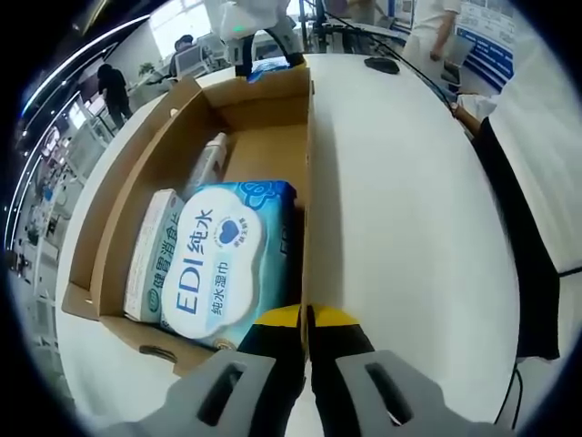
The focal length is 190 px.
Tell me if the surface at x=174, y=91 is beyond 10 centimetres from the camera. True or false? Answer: True.
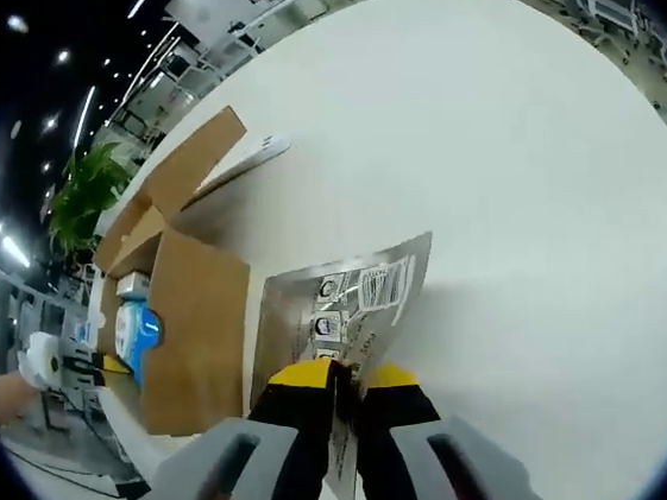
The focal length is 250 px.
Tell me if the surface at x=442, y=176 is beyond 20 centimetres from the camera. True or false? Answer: False.
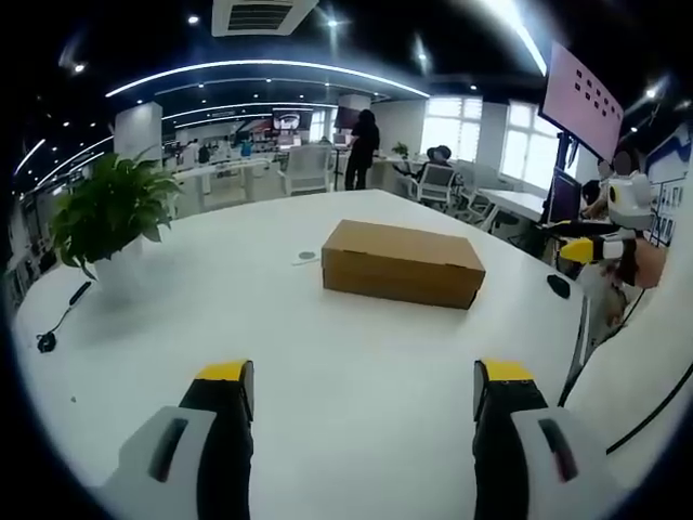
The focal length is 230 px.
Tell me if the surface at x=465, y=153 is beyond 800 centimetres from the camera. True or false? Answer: False.
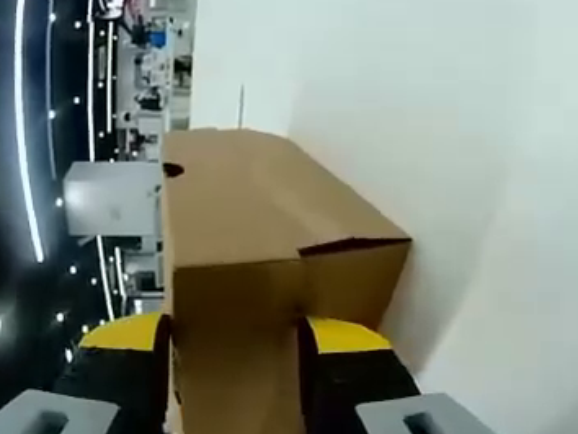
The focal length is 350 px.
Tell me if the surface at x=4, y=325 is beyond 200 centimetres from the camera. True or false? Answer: True.
